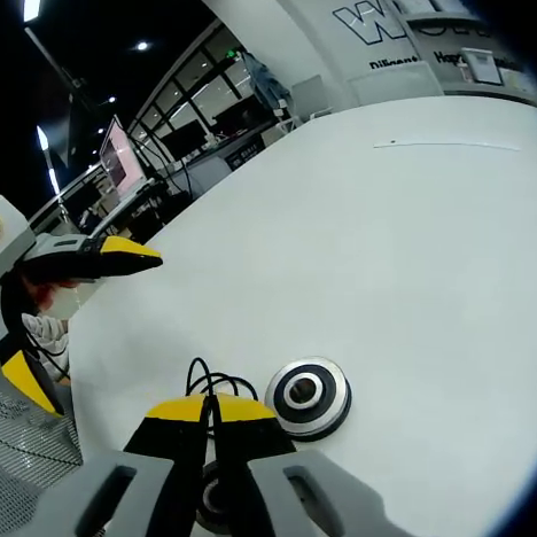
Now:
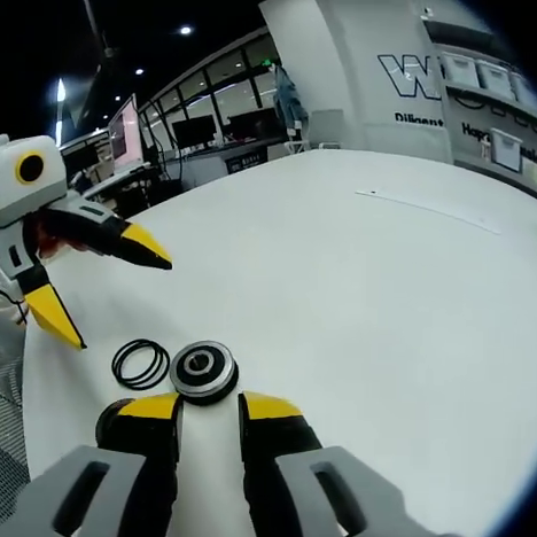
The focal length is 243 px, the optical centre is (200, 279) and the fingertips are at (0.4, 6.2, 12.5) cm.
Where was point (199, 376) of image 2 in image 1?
[304, 410]
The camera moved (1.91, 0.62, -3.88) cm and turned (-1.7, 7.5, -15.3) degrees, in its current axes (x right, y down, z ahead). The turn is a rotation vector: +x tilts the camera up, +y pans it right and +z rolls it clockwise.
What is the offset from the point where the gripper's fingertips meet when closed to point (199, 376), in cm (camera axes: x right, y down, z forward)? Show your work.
Match in image 1: (304, 410)
Lens distortion: too large to triangulate
Depth ≈ 13.9 cm
Right of the camera ≈ -0.1 cm
Down from the camera ≈ 5.9 cm
From the fingertips = (right, down, depth) - fingertips = (-0.1, 5.9, 13.9) - (0.4, 6.2, 12.5) = (-0.5, -0.3, 1.4) cm
Between the fingers? maybe
